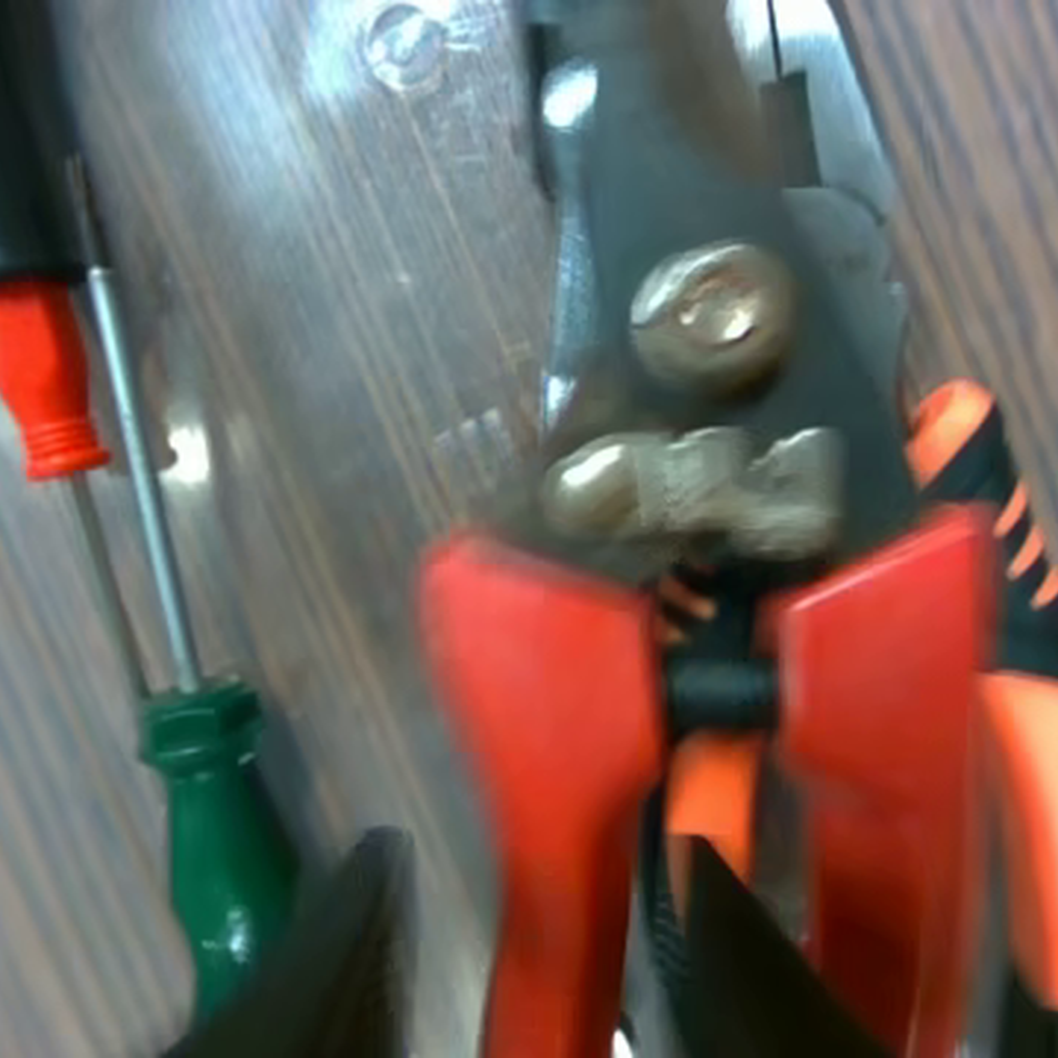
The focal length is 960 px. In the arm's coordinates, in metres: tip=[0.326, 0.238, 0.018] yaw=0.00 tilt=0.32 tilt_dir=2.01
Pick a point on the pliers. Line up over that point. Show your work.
Pliers: at (880, 662)
Spot straight below the gripper: (532, 875)
Gap right in the picture ≈ 0.033 m
Gap up in the picture ≈ 0.023 m
Picture right, in the arm's axes = (cos(yaw), sin(yaw)) = (cos(0.00), sin(0.00)) = (1.000, 0.000)
Picture up, in the arm's axes = (-sin(yaw), cos(yaw)) = (0.000, 1.000)
Move = gap right · picture right + gap up · picture up = 0.033 · (1.000, 0.000) + 0.023 · (0.000, 1.000) = (0.033, 0.023) m
Goal = tip + move = (0.326, 0.238) + (0.033, 0.023) = (0.359, 0.261) m
Length of the move = √(0.033² + 0.023²) = 0.040 m
Lined up before moving (within 0.02 m)? 0.040 ≥ 0.02, so no
